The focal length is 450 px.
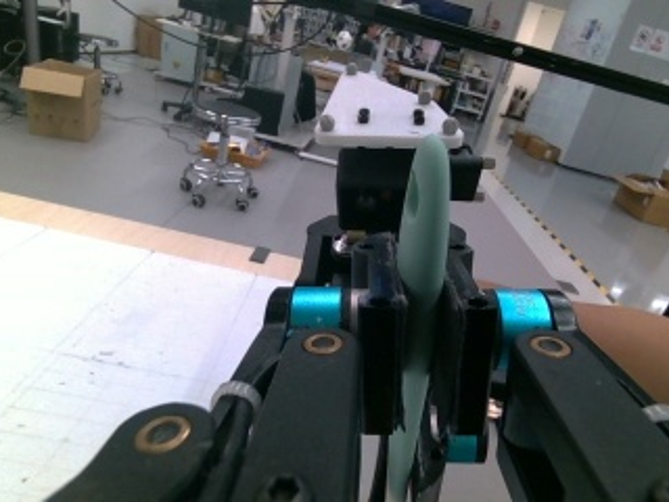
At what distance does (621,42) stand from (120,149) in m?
4.39

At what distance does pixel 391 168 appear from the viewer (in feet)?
0.55

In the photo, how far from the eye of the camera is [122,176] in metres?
2.28

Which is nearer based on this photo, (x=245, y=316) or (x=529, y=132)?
(x=245, y=316)

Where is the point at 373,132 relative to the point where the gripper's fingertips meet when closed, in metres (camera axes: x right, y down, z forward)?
(-0.004, -0.048, 0.047)

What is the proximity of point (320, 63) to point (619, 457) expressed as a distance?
3683mm

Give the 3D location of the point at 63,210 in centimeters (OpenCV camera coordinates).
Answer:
(-36.3, -5.5, 62.8)

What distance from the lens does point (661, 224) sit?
12.011ft

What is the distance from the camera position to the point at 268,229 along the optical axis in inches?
84.30

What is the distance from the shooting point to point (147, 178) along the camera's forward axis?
2.32 m

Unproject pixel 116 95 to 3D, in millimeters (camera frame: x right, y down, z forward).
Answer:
(-1617, -1159, 3441)

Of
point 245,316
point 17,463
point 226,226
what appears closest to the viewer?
point 17,463

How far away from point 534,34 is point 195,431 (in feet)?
16.85

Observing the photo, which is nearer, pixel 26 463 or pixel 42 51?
pixel 26 463

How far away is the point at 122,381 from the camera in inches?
14.53

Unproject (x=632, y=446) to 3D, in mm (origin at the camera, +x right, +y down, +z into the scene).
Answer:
(34, 22, 49)

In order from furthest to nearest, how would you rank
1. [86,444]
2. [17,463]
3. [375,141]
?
[86,444], [17,463], [375,141]

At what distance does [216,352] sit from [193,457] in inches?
15.20

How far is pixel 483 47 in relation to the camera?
90.5cm

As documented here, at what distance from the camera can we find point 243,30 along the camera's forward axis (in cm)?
338.0

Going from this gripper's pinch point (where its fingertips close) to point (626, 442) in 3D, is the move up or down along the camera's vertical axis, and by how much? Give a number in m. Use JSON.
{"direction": "down", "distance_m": 0.016}

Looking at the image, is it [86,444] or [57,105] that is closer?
[86,444]

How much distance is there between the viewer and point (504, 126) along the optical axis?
4.47 m

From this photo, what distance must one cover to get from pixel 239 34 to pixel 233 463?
383.1cm

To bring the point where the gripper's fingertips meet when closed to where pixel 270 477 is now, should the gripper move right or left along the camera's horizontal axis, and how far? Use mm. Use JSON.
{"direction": "left", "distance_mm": 24}

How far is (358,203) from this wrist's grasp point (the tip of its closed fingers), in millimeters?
67

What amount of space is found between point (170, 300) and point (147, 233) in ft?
0.58
